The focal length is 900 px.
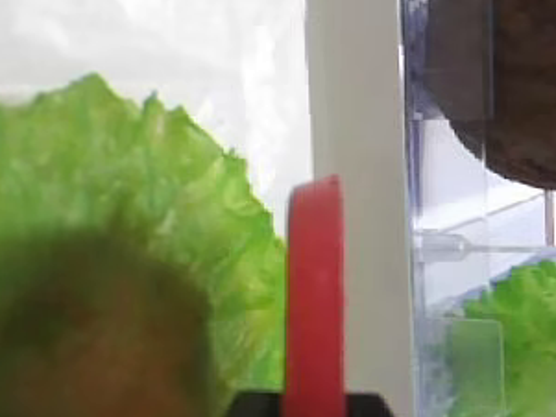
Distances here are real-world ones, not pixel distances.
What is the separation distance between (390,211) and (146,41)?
0.087m

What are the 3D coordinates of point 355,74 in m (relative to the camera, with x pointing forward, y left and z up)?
(0.243, -0.021, 0.036)

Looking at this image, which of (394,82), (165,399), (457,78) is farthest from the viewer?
(457,78)

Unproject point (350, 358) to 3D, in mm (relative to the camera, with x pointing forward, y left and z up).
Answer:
(252, -20, -42)

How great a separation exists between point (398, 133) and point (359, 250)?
3.3 centimetres

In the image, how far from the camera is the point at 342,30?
0.242 metres

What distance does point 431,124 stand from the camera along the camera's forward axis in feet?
1.013

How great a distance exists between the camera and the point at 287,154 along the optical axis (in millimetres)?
233

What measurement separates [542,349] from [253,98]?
0.149 meters

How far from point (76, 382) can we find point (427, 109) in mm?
183

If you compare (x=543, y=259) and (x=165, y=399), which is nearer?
(x=165, y=399)

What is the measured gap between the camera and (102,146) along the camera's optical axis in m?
0.152

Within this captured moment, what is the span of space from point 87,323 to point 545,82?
178mm

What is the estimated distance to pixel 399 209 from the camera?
0.244 m

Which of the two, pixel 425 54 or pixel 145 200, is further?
pixel 425 54

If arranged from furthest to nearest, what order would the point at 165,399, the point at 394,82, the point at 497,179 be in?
the point at 497,179 → the point at 394,82 → the point at 165,399

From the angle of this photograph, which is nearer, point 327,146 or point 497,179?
point 327,146

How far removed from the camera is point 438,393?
30.3 centimetres

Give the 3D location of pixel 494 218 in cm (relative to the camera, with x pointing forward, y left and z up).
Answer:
(38.8, -9.3, -0.4)

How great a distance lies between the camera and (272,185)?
0.747ft

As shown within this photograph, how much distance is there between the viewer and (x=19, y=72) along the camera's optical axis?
0.163 meters

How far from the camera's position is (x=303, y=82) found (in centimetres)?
24.0
